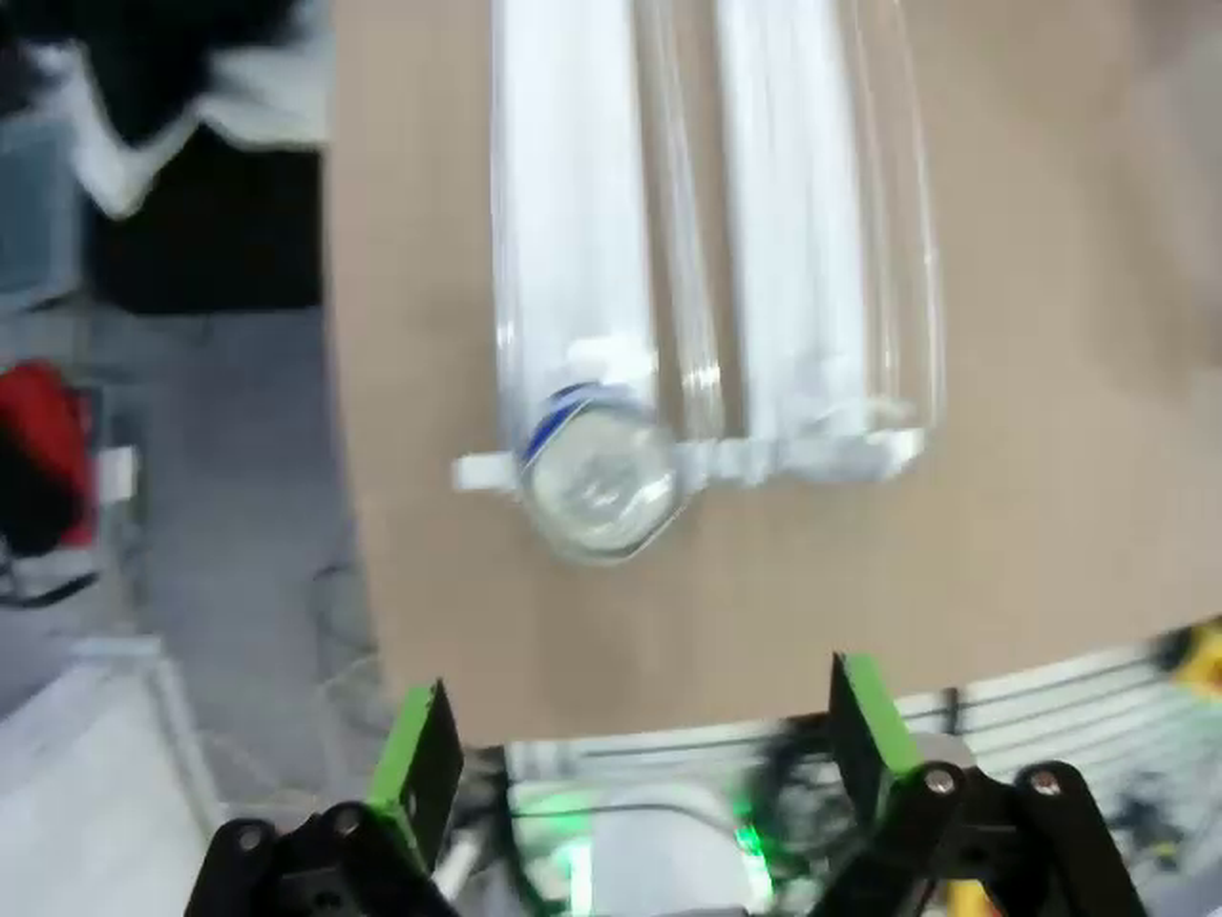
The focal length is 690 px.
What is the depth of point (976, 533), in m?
0.38
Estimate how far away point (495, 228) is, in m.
0.33
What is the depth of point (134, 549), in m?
1.25
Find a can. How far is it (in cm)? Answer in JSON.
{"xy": [600, 478], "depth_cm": 21.3}
